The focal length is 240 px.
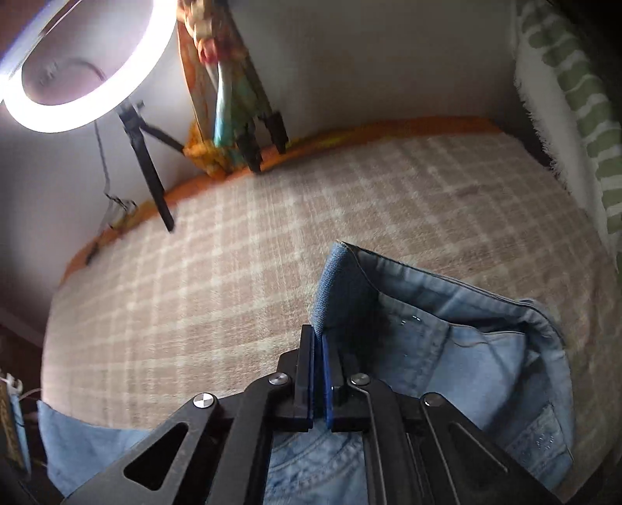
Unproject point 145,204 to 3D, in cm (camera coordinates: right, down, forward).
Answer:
(-32.3, -12.0, 37.1)

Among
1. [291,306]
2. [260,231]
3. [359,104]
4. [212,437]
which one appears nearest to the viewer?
[212,437]

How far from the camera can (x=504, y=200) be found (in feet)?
0.78

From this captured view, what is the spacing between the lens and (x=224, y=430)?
0.197 feet

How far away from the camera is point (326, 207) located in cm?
27.6

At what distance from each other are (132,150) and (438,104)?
566 mm

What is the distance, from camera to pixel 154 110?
25.0 cm

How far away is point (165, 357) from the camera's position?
0.706ft

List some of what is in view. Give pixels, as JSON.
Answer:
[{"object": "ring light", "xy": [89, 66]}, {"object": "wall", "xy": [369, 58]}]

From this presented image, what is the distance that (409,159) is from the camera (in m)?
0.30

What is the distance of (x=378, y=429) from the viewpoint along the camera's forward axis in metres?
0.05

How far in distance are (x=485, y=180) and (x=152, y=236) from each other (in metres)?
0.50

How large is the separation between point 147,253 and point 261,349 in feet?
0.80

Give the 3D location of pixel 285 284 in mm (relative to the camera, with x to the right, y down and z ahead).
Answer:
(-27, 17, 234)

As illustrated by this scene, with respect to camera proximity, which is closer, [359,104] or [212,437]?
[212,437]

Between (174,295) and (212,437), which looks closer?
(212,437)

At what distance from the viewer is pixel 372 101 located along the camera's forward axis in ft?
1.13

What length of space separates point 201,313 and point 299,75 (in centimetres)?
36.4
